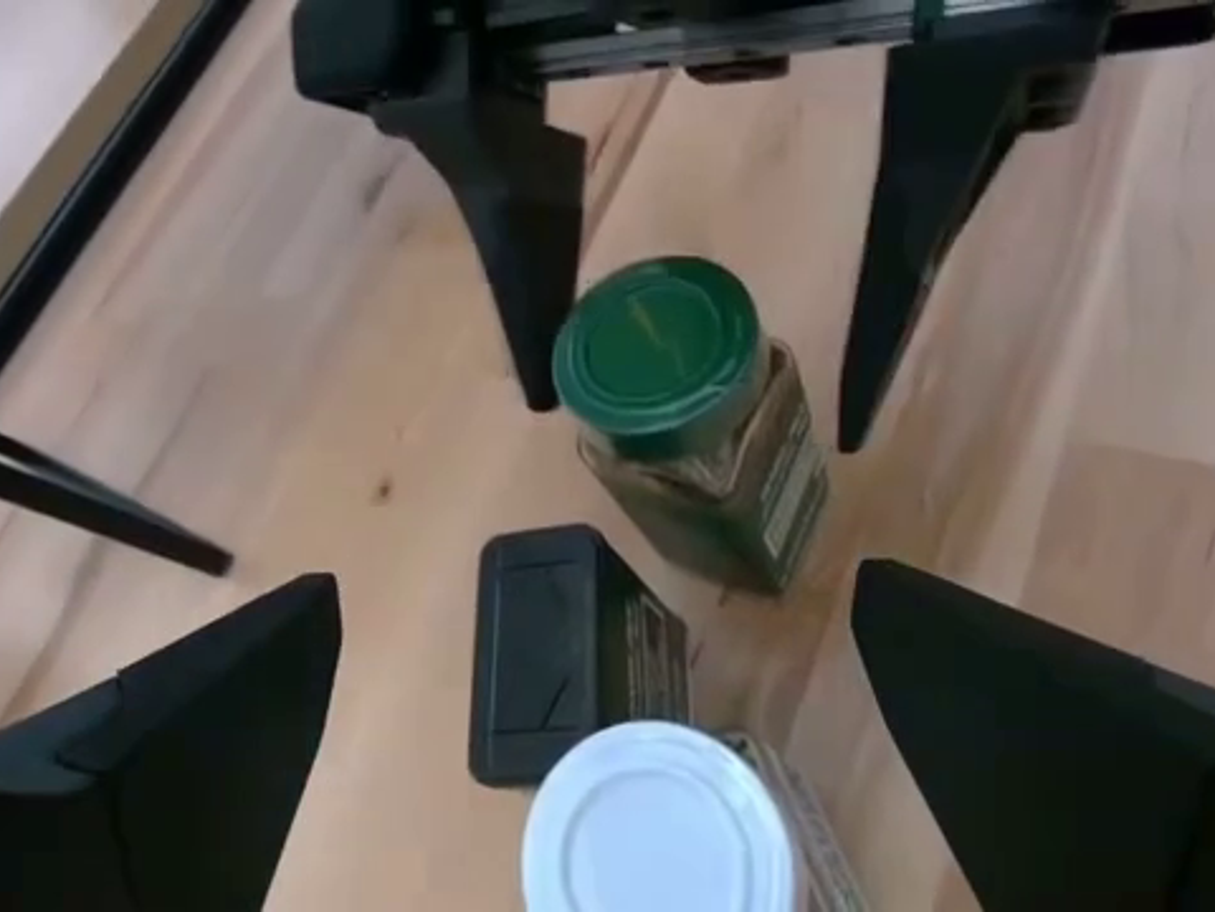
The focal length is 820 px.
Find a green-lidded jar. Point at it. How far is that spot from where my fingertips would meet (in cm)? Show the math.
Where the fingertips would meet: at (591, 607), depth ≈ 11.0 cm
Green-lidded jar: at (674, 378), depth ≈ 16.5 cm
Forward = object depth - fingertip depth = 16.5 - 11.0 = 5.5 cm
Right of the fingertips ≈ 2.2 cm
Down from the fingertips ≈ -3.6 cm
Distance = sqrt(forward^2 + right^2 + down^2) = sqrt(5.5^2 + 2.2^2 + (-3.6)^2) = 6.9 cm
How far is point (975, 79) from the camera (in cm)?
12.8
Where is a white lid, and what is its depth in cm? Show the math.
Location: (656, 837)
Opposite edges: (530, 817), (780, 817)
Apparent size = 780 - 530 = 250 px
True size ≈ 4.1 cm
Distance = focal length * true size / apparent size = 820 * 4.1 / 250 = 13.4 cm
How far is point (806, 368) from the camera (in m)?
0.275
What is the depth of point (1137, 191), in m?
0.252
